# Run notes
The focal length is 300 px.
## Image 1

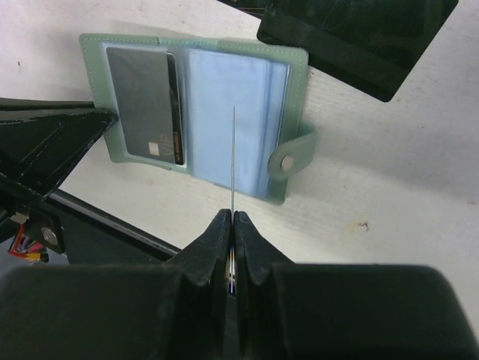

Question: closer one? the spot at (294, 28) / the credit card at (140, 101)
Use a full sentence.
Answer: Between the spot at (294, 28) and the credit card at (140, 101), the lens is nearest to the spot at (294, 28).

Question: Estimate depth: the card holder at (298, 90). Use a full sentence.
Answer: The distance between the camera and the card holder at (298, 90) comes out to 175 mm.

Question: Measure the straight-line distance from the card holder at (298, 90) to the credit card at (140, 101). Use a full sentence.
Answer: The vector from the card holder at (298, 90) to the credit card at (140, 101) has a length of 115 mm.

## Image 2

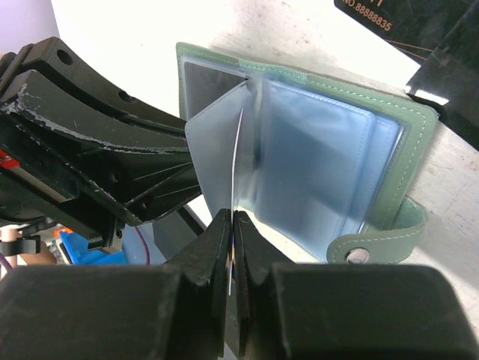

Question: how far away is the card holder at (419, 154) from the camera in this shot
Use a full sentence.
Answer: The card holder at (419, 154) sits 119 mm from the camera.

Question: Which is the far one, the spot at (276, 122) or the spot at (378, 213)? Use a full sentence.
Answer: Of the spot at (276, 122) and the spot at (378, 213), the more distant from the viewpoint is the spot at (276, 122).

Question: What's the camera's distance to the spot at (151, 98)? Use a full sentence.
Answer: The spot at (151, 98) is at a depth of 311 mm.

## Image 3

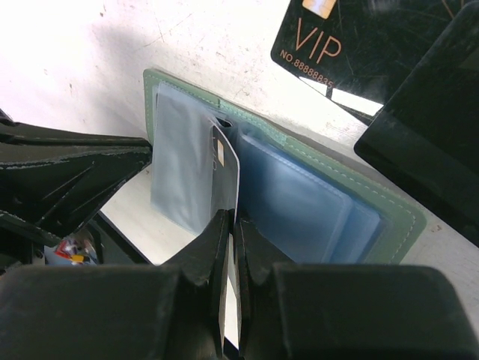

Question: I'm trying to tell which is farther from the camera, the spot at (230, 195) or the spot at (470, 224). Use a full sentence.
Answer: In this photo, of the spot at (230, 195) and the spot at (470, 224), the more distant one is the spot at (230, 195).

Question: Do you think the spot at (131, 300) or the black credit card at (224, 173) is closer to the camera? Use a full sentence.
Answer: Checking the spot at (131, 300) against the black credit card at (224, 173), the one with less depth is the spot at (131, 300).

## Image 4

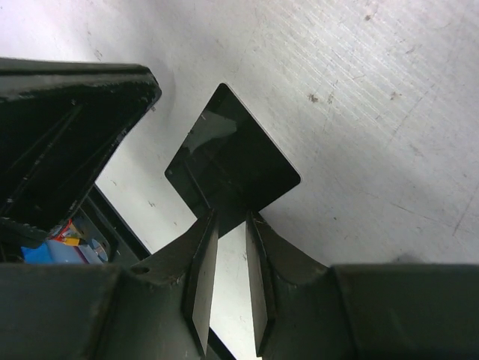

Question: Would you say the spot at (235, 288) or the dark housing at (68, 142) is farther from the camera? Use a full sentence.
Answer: Out of the spot at (235, 288) and the dark housing at (68, 142), the one further from the camera is the spot at (235, 288).

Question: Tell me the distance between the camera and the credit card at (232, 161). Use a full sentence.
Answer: Seen from the camera, the credit card at (232, 161) lies at a depth of 142 mm.

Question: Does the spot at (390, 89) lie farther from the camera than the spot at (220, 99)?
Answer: No

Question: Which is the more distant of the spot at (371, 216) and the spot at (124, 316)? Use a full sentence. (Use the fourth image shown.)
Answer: Comparing the spot at (371, 216) with the spot at (124, 316), the object at greater depth is the spot at (371, 216).

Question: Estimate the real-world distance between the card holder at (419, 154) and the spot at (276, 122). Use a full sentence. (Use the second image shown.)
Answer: Between the card holder at (419, 154) and the spot at (276, 122), the distance is 71 mm.

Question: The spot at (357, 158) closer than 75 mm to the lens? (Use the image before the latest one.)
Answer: No

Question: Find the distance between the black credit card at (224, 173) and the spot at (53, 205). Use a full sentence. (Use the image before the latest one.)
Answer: The distance separating the black credit card at (224, 173) and the spot at (53, 205) is roughly 113 mm.

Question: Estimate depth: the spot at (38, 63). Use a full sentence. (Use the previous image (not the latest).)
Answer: By my estimate, the spot at (38, 63) is 288 mm from the camera.

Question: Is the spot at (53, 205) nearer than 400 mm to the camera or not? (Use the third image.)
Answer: Yes

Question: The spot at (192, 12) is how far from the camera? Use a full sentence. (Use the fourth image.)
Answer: In camera coordinates, the spot at (192, 12) has a depth of 118 mm.

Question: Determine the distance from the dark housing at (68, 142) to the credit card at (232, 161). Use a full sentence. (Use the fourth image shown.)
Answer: The actual distance between the dark housing at (68, 142) and the credit card at (232, 161) is close to 71 mm.

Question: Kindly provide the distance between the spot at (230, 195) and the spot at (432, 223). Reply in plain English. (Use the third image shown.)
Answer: Straight-line distance, the spot at (230, 195) to the spot at (432, 223): 81 mm.

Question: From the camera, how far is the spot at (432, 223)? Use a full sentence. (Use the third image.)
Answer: The distance between the lens and the spot at (432, 223) is 102 mm.

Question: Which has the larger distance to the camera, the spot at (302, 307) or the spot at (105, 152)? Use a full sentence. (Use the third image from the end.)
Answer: Out of the spot at (302, 307) and the spot at (105, 152), the one further from the camera is the spot at (105, 152).

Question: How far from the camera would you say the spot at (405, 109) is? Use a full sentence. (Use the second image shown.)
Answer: Measured from the camera, the spot at (405, 109) is 116 mm away.

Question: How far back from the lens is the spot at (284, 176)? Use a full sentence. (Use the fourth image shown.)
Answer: The distance between the camera and the spot at (284, 176) comes out to 126 mm.

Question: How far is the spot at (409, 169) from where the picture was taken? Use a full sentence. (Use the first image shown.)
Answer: The depth of the spot at (409, 169) is 170 mm.

